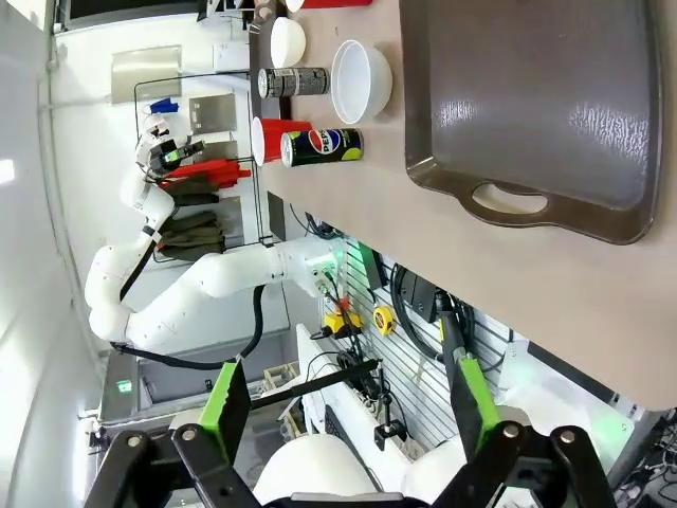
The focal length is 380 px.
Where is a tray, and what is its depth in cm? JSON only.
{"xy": [534, 97], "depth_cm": 27.1}
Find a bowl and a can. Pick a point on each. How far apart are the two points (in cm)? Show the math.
Bowl: at (353, 87), depth ≈ 50.4 cm
Can: at (336, 145), depth ≈ 54.1 cm
Offset across the image ≈ 8.1 cm
Depth offset = 54.1 - 50.4 = 3.7 cm
Total distance = √(offset across the image² + depth offset²) = √(8.1² + 3.7²) = 8.9 cm
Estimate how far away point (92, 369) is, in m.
3.699
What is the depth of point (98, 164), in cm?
354.7
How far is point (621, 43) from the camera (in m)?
0.182
